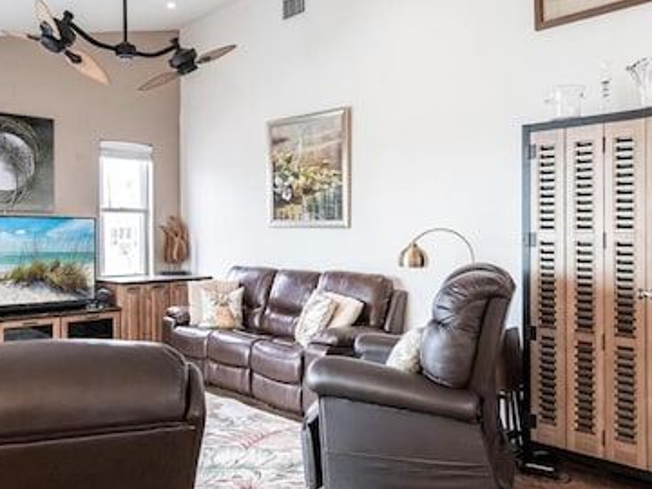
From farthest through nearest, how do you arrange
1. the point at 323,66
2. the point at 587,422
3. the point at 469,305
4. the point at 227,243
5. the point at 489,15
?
1. the point at 227,243
2. the point at 323,66
3. the point at 489,15
4. the point at 587,422
5. the point at 469,305

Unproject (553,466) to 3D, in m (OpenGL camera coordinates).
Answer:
(1.25, -1.23, -3.73)

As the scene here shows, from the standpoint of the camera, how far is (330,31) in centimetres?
557

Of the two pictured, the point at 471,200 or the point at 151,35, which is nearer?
the point at 471,200

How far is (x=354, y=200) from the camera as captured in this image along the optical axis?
540 centimetres

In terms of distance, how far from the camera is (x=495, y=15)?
14.6 feet

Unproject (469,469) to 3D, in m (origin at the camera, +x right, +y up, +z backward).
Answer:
(0.62, -0.98, -2.89)

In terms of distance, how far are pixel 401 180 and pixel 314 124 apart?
3.65ft

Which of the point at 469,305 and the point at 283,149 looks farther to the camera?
the point at 283,149

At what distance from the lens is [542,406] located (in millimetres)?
3686

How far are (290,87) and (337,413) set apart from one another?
3.64 meters

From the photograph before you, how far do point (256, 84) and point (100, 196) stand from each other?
2012 millimetres

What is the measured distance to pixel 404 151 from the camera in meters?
5.01

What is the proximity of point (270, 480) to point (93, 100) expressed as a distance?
15.2 feet

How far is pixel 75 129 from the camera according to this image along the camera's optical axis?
6329 millimetres

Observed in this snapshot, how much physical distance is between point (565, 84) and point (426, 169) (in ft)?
3.71

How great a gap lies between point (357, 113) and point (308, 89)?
0.67m

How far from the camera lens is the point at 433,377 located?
2913mm

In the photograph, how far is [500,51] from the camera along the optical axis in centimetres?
442

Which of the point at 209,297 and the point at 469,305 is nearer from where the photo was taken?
the point at 469,305

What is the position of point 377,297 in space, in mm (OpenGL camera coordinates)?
(380, -405, -4951)

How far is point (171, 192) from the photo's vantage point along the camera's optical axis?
719cm

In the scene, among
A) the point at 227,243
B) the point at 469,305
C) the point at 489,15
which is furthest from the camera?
the point at 227,243
